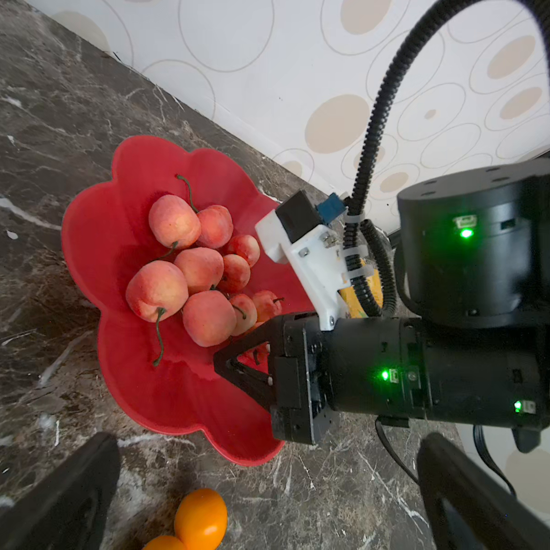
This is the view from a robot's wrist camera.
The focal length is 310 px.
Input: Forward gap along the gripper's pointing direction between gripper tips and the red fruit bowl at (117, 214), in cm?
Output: It's 15.1cm.
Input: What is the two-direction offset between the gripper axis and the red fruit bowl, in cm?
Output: Shift it 10.6cm left and 2.5cm up.
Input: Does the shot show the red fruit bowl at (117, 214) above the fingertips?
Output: Yes.
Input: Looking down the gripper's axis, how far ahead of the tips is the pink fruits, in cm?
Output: 16.1cm ahead.
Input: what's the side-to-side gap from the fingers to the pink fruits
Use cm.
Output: Roughly 5.5cm left for the pink fruits.
